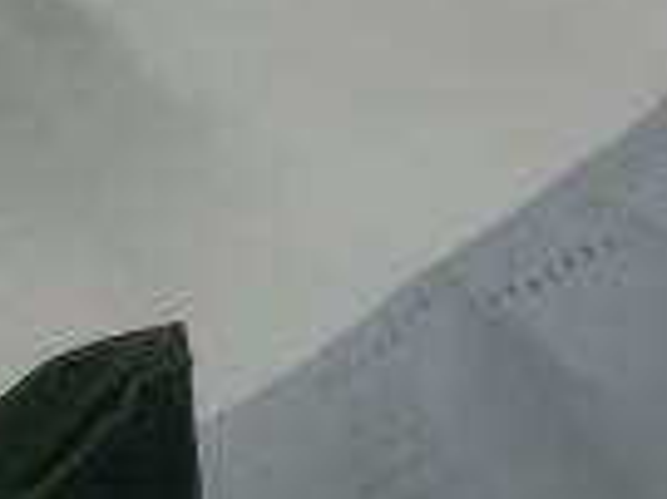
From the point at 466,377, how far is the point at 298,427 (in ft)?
0.116

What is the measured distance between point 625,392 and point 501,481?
0.109 feet

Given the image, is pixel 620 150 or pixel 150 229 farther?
pixel 150 229

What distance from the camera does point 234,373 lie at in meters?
0.252

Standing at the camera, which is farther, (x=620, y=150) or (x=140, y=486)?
(x=620, y=150)

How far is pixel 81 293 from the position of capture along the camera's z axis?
0.277 metres

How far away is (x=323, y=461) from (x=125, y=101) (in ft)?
0.516

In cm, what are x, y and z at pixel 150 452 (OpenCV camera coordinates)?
(-1.4, 1.6, 8.7)

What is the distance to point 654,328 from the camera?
222mm

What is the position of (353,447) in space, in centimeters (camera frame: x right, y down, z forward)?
(0.4, 3.8, 20.9)

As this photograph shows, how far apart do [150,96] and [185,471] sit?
246 millimetres

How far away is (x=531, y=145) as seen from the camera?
0.290 meters

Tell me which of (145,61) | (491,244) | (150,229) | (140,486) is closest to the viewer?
(140,486)

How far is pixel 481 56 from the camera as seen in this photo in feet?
1.052

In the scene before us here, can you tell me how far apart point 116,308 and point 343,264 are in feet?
0.181

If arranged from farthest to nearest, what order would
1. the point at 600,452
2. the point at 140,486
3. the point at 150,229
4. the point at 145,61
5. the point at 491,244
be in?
1. the point at 145,61
2. the point at 150,229
3. the point at 491,244
4. the point at 600,452
5. the point at 140,486

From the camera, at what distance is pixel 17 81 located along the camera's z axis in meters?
0.342

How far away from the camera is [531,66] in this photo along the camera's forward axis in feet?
1.030

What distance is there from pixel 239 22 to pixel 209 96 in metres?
0.037

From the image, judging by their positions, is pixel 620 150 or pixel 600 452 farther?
pixel 620 150

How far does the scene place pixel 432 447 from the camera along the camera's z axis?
20.8cm

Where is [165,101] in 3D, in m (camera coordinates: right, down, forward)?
(-0.046, -0.042, 0.326)

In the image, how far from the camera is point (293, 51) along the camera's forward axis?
0.334m
